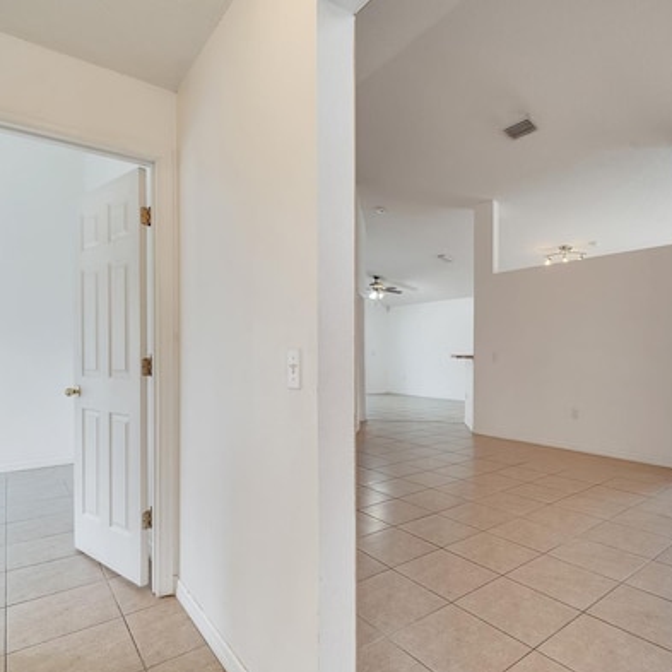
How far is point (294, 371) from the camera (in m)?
1.329
